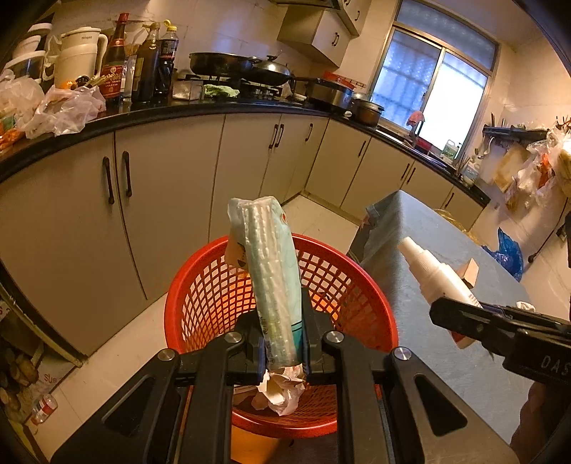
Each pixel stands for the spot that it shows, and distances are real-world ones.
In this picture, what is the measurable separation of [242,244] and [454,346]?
27.7 centimetres

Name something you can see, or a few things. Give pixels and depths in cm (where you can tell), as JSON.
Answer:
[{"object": "white plastic bottle", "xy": [432, 268], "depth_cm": 12.4}, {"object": "round red plastic mesh basket", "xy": [364, 286]}, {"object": "pale green plastic-wrapped tissue packet", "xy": [266, 282], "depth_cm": 8.4}]

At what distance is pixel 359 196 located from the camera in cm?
168.4

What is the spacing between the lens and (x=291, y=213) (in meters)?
1.666

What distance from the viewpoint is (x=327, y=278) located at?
0.258 m

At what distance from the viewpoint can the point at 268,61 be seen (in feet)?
3.177

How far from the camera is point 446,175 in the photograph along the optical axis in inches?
49.44

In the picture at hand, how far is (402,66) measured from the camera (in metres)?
1.462

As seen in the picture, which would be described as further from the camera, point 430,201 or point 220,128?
point 430,201

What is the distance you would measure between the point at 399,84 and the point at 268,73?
1540mm

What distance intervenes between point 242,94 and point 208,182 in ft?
1.351

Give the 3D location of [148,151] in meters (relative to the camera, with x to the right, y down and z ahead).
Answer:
(-0.353, -0.223, 0.459)

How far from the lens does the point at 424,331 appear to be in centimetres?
19.3

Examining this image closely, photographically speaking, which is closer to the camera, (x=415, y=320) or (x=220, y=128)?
(x=415, y=320)

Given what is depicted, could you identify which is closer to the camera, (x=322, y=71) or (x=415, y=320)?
(x=415, y=320)

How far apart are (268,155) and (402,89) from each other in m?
1.761

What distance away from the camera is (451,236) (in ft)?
1.483

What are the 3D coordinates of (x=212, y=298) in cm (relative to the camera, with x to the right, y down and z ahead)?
(-7.6, 6.6, 21.9)
